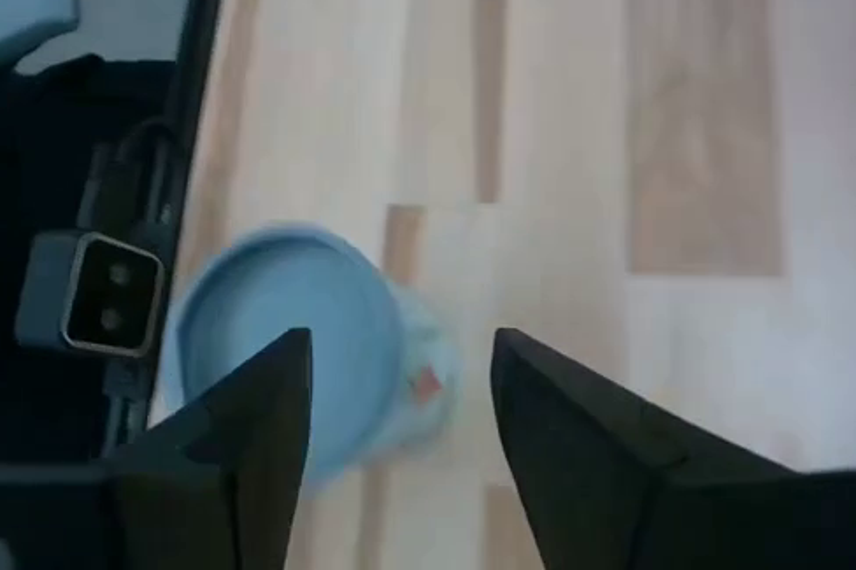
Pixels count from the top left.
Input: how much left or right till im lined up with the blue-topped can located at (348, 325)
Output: left 12 millimeters
